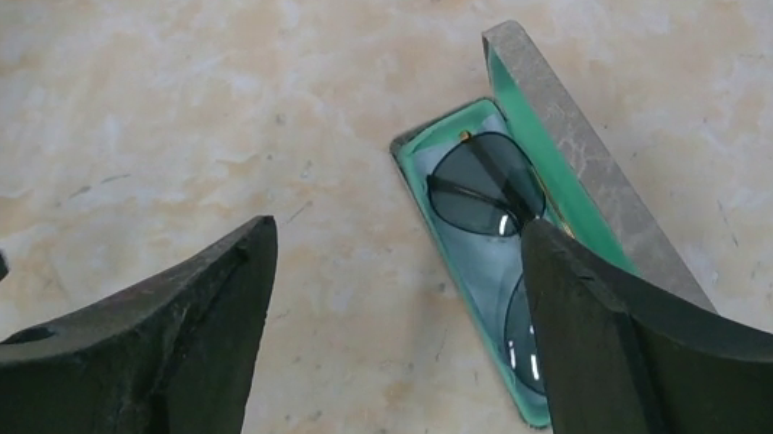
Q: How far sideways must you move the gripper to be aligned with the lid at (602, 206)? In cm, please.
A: 7.5 cm to the right.
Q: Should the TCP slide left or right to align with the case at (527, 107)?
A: Right.
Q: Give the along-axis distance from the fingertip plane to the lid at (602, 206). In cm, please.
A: 4.3 cm.
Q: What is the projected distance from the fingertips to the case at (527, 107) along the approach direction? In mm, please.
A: 93 mm.
